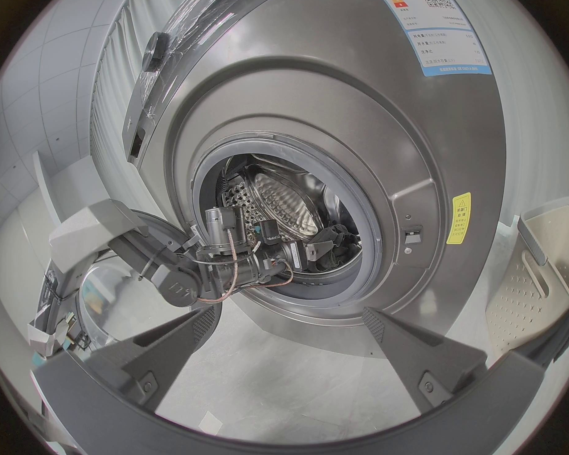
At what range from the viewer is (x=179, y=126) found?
0.18 meters

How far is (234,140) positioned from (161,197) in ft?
0.90

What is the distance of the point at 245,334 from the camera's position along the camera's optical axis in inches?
24.79

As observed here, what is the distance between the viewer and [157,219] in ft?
0.95

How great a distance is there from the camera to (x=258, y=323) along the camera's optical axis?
557 mm

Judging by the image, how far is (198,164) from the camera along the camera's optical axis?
0.21 metres

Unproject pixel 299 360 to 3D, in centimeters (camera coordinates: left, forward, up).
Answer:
(-5.1, 45.6, -46.1)

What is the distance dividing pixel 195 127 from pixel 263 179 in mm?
373

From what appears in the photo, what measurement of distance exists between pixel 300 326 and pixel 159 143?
50.4cm

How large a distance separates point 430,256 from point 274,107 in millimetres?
221

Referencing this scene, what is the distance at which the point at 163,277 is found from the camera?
0.17m

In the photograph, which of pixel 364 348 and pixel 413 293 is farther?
pixel 364 348

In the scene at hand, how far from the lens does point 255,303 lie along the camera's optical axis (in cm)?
41.4

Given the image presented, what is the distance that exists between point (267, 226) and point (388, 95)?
8.57 inches

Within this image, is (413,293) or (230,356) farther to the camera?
(230,356)

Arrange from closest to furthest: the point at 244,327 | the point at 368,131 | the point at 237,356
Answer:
the point at 368,131
the point at 237,356
the point at 244,327

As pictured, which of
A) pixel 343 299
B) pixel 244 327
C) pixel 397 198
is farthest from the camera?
pixel 244 327

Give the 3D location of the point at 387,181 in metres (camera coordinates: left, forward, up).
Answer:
(-0.092, 0.125, 0.041)

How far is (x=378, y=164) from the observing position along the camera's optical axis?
12.0 centimetres

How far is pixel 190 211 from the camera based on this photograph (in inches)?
12.04

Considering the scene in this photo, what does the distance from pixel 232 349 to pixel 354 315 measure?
1.992ft

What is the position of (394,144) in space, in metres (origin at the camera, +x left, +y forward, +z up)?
(-0.087, 0.103, 0.066)

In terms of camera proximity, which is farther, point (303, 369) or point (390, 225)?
point (303, 369)
